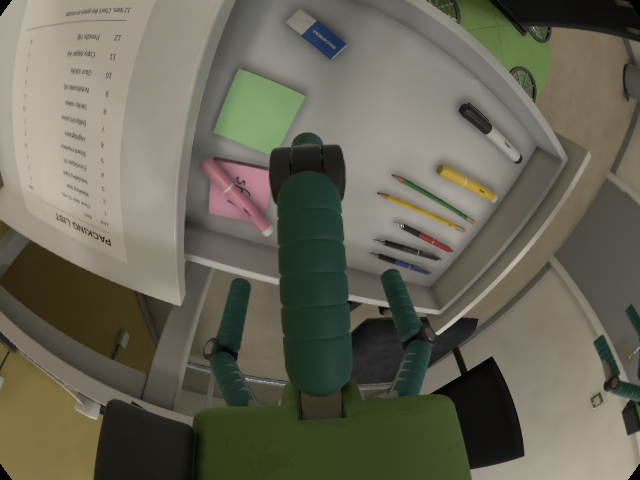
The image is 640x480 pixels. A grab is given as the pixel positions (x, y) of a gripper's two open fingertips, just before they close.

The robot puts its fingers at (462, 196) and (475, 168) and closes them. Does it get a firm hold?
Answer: Yes

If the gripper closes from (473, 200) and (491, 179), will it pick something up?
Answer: Yes

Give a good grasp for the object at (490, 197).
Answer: [[462, 193], [474, 172]]

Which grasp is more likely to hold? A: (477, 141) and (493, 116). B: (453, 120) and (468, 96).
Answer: A

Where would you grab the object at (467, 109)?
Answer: [[485, 146], [498, 124]]

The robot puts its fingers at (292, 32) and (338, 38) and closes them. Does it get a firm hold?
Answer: No

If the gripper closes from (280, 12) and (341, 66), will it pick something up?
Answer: Yes

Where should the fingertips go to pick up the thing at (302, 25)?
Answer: [[300, 50], [331, 20]]

